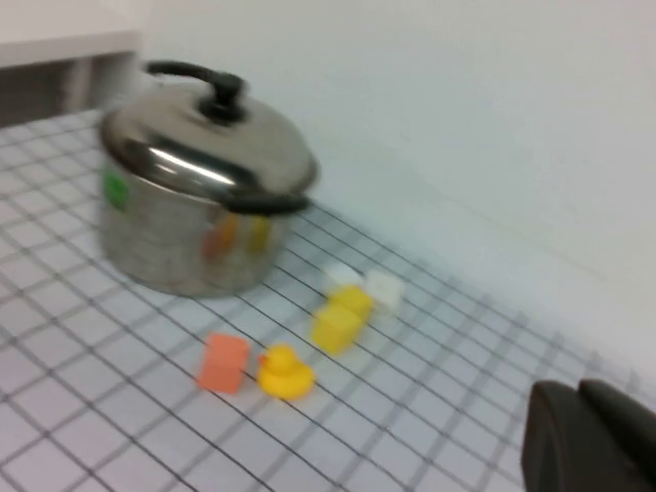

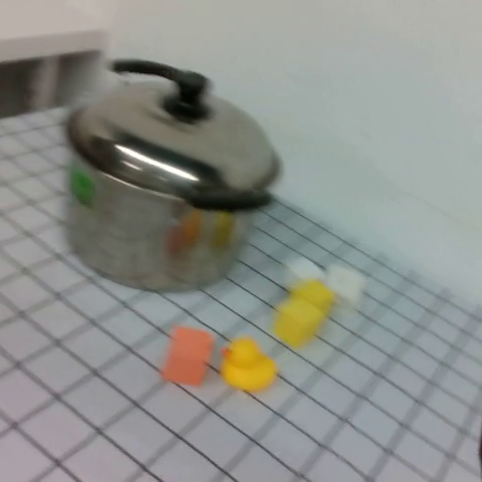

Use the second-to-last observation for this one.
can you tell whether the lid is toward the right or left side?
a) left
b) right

a

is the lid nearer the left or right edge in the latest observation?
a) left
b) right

a

